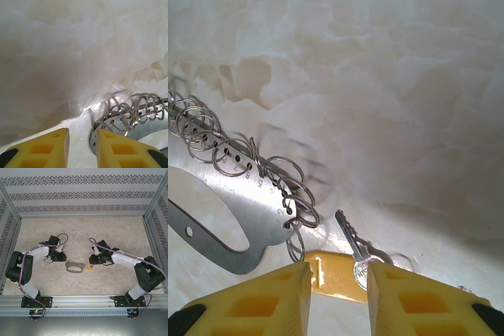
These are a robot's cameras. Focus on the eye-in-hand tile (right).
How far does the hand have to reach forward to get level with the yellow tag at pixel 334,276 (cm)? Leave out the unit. 3.7
